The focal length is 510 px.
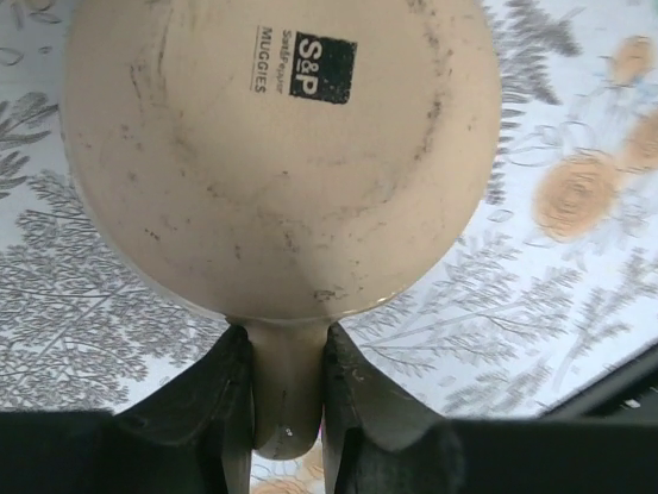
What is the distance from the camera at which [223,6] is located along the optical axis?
0.084 m

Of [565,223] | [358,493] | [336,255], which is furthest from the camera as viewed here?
[565,223]

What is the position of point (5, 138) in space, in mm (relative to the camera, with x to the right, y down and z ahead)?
(-110, -37, 166)

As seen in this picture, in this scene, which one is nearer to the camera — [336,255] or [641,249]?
[336,255]

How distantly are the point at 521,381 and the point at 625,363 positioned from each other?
0.207 feet

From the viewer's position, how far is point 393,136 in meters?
0.092

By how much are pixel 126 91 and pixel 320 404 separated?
82 millimetres

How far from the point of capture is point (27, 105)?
0.538 ft

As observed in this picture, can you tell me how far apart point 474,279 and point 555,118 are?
7.6 cm

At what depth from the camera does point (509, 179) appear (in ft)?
0.728

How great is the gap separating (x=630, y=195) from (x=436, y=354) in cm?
11.4

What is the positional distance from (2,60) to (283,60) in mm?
123

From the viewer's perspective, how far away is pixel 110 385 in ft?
0.706

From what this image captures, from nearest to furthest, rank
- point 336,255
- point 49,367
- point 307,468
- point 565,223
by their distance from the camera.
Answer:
point 336,255 → point 49,367 → point 565,223 → point 307,468

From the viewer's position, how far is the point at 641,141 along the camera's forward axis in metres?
0.230

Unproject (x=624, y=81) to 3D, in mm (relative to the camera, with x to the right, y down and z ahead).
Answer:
(119, -67, 216)

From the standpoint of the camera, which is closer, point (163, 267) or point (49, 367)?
point (163, 267)

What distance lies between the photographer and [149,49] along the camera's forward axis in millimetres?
85

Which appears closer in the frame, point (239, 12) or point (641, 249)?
point (239, 12)

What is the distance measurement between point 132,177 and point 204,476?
0.054 metres

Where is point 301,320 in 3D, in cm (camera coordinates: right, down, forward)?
(-0.6, 1.5, 10.6)

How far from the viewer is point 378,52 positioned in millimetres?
89

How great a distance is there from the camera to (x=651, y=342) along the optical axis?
0.941 ft
